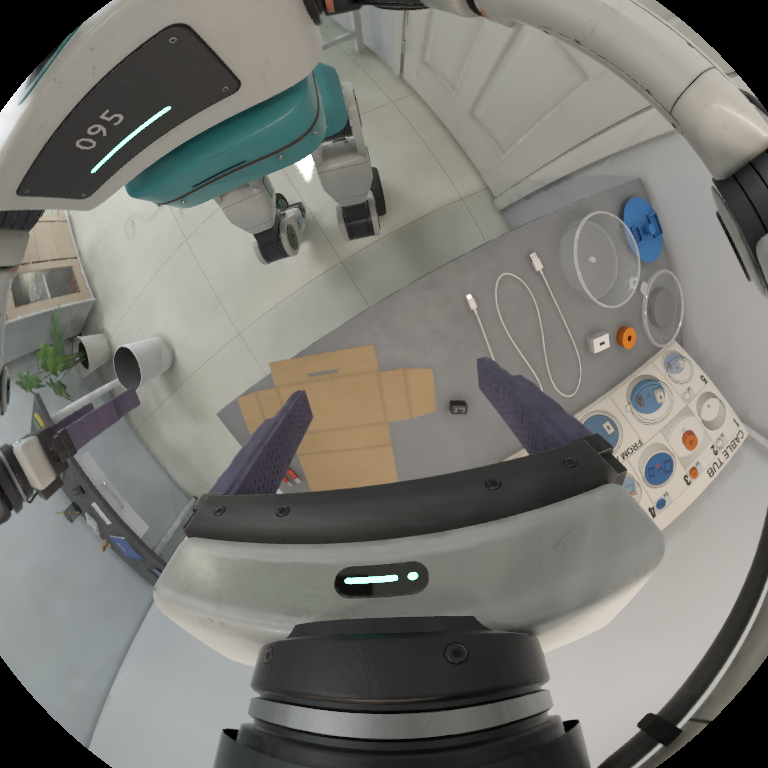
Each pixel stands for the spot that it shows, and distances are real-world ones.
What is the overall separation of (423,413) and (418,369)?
0.081 metres

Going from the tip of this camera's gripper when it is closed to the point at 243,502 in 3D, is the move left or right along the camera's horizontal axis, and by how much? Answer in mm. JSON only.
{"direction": "left", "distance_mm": 51}

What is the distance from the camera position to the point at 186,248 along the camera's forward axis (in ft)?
3.542

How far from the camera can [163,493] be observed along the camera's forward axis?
146.4 cm

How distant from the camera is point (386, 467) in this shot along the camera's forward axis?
0.528 metres

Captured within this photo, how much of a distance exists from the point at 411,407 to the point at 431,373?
69 mm

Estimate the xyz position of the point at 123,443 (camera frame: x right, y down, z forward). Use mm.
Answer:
(-1782, 407, 1329)

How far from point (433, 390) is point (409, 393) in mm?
41

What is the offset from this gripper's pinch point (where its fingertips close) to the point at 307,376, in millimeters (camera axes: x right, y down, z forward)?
(-135, -16, 257)

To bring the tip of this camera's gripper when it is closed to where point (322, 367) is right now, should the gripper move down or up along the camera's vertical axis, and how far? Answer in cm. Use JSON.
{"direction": "up", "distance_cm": 3.1}

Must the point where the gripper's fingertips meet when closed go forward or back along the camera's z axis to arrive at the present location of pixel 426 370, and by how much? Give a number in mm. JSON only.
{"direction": "forward", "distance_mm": 251}

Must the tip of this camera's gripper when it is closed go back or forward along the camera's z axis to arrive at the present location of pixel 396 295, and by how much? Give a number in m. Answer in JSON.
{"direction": "forward", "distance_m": 0.211}

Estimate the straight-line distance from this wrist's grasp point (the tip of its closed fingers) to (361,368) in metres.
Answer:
0.256

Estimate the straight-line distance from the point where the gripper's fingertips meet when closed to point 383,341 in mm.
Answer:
247

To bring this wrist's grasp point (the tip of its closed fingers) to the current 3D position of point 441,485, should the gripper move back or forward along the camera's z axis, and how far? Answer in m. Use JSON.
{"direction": "back", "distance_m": 0.136}

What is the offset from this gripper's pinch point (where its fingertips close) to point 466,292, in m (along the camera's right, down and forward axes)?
(0.123, -0.147, 0.207)

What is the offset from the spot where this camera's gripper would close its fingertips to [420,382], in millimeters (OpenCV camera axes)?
(54, -6, 258)

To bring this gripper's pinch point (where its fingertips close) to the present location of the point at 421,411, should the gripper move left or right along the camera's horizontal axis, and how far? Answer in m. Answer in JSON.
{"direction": "right", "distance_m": 0.059}

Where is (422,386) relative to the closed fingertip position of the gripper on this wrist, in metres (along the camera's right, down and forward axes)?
(0.058, 0.000, 0.260)

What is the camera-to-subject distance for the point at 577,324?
1.395 ft
